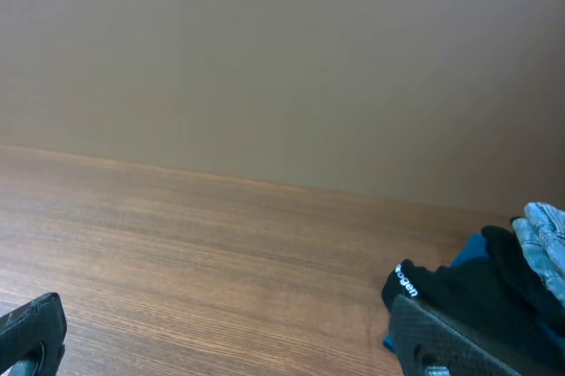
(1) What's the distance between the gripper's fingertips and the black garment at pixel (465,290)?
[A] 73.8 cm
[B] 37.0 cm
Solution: [B]
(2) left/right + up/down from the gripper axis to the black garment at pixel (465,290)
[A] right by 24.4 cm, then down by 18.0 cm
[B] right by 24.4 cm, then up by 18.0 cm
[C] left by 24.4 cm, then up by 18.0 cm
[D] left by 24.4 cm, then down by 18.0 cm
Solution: [A]
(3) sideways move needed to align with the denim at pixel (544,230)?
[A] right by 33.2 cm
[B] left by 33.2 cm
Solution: [A]
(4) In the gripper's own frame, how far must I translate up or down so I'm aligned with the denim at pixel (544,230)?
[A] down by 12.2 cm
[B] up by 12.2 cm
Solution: [A]
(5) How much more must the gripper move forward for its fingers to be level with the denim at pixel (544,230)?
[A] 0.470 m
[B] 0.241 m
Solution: [B]
